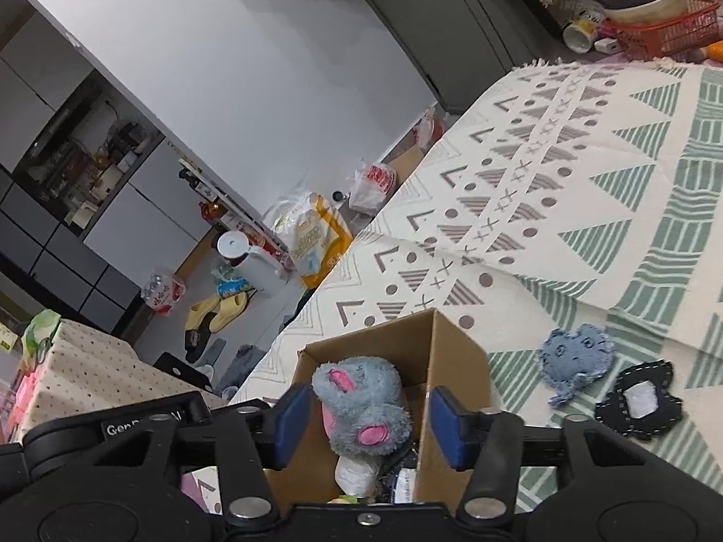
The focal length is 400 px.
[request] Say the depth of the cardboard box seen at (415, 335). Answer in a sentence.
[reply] Its depth is about 12.4 in.
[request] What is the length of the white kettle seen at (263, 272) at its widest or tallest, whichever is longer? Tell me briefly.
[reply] close to 12.1 in
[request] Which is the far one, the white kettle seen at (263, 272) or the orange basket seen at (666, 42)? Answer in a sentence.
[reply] The white kettle lies farther out.
